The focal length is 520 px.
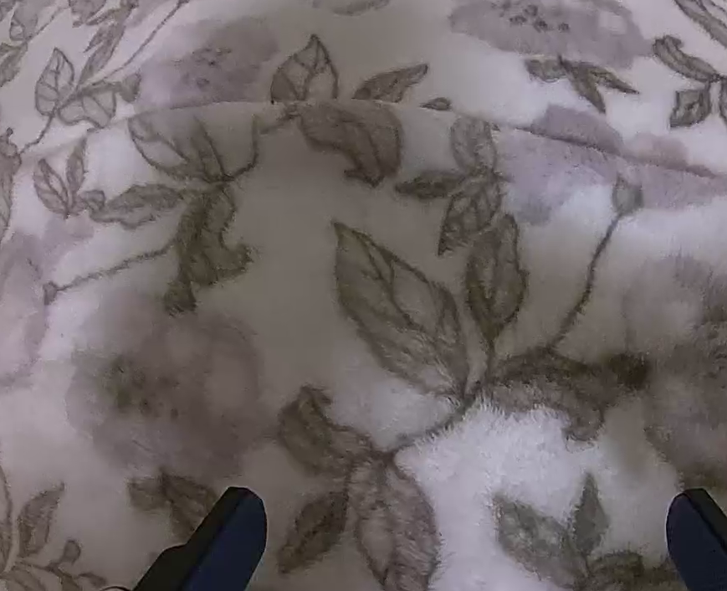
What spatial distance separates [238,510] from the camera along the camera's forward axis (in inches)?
3.96

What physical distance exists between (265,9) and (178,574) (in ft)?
0.654

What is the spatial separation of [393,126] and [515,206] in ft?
0.139

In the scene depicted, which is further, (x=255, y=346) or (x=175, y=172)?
(x=175, y=172)

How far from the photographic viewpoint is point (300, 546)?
12.5 cm

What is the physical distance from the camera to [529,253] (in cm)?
13.7

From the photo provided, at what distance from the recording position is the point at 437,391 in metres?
0.131

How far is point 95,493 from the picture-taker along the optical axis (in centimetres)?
13.9

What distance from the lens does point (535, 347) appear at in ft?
0.425

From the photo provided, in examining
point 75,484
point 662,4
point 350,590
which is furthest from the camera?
point 662,4

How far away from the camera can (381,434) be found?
0.427 ft

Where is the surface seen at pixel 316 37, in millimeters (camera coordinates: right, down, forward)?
(-21, -97, 177)

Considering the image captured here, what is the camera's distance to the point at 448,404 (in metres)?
0.129

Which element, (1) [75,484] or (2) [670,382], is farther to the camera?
(1) [75,484]

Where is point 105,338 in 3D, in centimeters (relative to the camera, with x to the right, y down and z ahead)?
(-8.6, 1.2, 15.4)

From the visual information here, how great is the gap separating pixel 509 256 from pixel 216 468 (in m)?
0.101

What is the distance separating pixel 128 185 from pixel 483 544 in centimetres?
16.4

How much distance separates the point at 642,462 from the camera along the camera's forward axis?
0.379ft

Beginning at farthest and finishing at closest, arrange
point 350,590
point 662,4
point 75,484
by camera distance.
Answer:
point 662,4
point 75,484
point 350,590

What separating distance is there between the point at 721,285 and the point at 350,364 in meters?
0.111

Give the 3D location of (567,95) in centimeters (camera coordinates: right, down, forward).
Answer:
(6.5, -6.8, 15.2)

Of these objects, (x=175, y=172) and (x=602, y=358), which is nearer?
(x=602, y=358)

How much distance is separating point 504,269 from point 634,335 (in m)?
0.041
